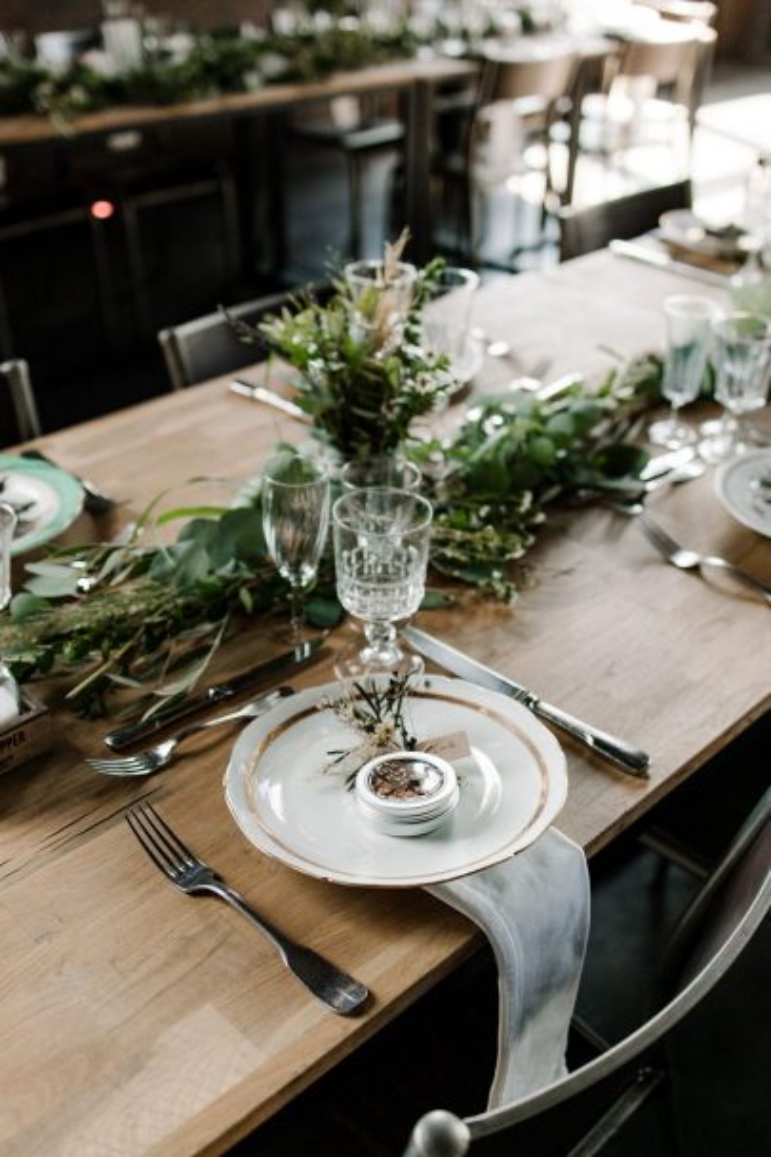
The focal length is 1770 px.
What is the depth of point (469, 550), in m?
1.511
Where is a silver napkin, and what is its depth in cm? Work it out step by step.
Location: (530, 954)
Edges: (528, 1095), (541, 836)
Size in the image = sqrt((541 - 528)^2 + (1095 - 836)^2) = 259 px
Real size ≈ 17.0 cm
Depth = focal length * real size / size in the image = 1770 * 17.0 / 259 = 116.2 cm
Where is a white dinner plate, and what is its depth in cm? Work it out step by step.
Location: (336, 821)
Edges: (225, 794), (564, 779)
Size in the image = sqrt((564 - 225)^2 + (794 - 779)^2) = 339 px
Real size ≈ 23.3 cm
Depth = focal length * real size / size in the image = 1770 * 23.3 / 339 = 121.7 cm
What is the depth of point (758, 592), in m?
1.499
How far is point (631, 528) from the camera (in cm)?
160.7
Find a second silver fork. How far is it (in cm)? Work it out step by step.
Location: (174, 741)
Edges: (101, 773), (294, 689)
Size in the image = sqrt((294 - 101)^2 + (773 - 689)^2) = 210 px
Real size ≈ 15.1 cm
Depth = focal length * real size / size in the image = 1770 * 15.1 / 210 = 127.3 cm
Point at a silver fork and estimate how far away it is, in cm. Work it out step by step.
Location: (214, 885)
Edges: (126, 813), (358, 1009)
Size in the image = sqrt((358 - 126)^2 + (1009 - 813)^2) = 304 px
Real size ≈ 20.1 cm
Depth = focal length * real size / size in the image = 1770 * 20.1 / 304 = 117.0 cm
